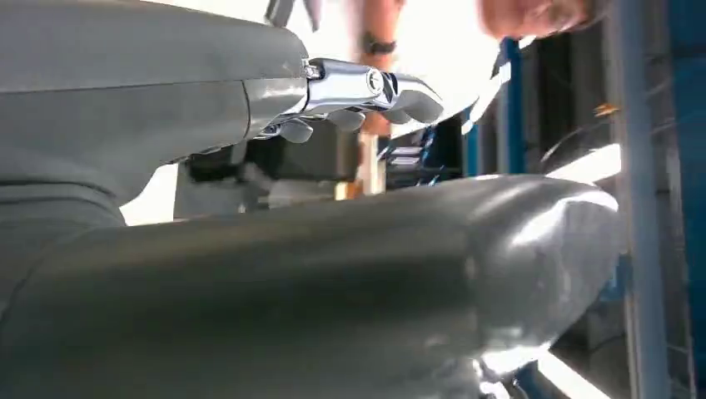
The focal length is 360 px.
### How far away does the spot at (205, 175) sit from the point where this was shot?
125cm.

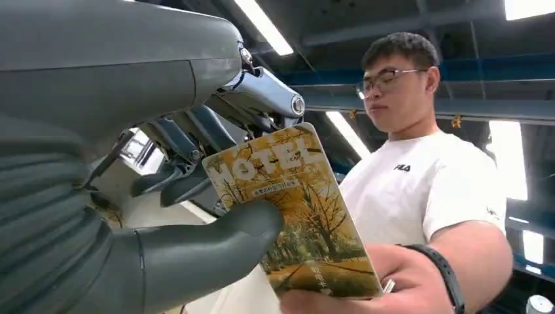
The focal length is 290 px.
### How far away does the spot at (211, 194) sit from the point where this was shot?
54cm.

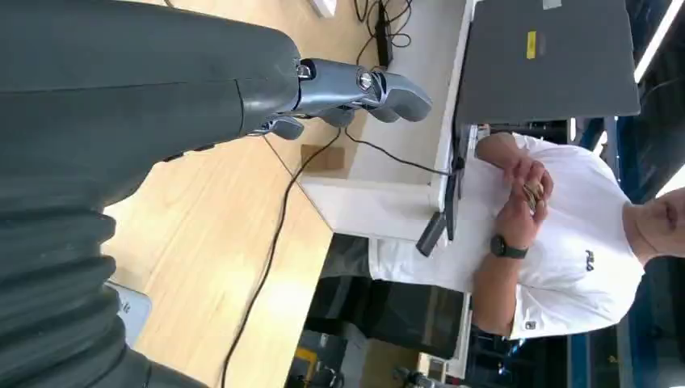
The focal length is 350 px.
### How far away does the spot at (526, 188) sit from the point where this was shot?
79cm.

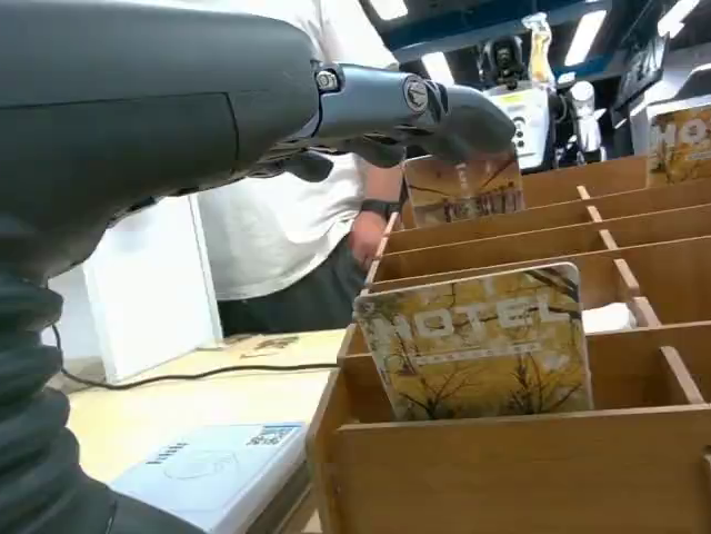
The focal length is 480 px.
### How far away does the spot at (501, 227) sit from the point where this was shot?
23cm.

